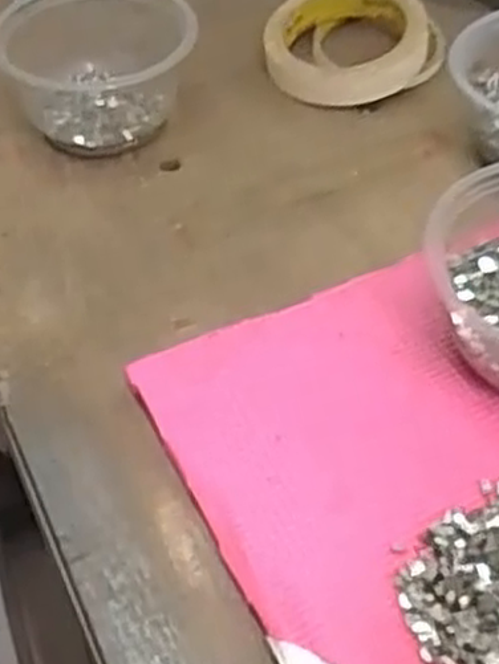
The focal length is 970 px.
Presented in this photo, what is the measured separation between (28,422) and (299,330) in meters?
0.134

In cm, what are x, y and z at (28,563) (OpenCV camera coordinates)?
(-26.2, 27.4, 114.9)

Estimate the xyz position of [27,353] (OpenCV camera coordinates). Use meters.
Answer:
(-0.109, 0.010, 0.469)

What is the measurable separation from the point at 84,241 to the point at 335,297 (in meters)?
0.139

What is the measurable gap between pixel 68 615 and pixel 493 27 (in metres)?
0.832

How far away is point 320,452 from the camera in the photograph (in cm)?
41.9

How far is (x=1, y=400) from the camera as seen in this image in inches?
17.72

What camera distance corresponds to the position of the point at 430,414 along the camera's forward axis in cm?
43.1

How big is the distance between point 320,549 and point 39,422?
14.3 cm

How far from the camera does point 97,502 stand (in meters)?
0.415

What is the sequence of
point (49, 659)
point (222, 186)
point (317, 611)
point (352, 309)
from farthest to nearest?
point (49, 659) → point (222, 186) → point (352, 309) → point (317, 611)

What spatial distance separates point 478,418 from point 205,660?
155 mm

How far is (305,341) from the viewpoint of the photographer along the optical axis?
0.457 m

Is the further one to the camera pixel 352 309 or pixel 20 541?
pixel 20 541

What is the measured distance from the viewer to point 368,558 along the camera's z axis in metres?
0.388

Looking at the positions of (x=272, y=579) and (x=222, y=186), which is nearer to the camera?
(x=272, y=579)

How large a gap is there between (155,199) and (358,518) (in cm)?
22.2

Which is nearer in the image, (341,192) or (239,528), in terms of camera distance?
(239,528)

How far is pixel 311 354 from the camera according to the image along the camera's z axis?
0.451 metres

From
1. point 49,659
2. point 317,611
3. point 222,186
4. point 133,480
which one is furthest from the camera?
point 49,659

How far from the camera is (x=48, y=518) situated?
408 millimetres

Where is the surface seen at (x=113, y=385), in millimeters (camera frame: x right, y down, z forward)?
(-64, 25, 456)

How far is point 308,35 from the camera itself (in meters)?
0.626
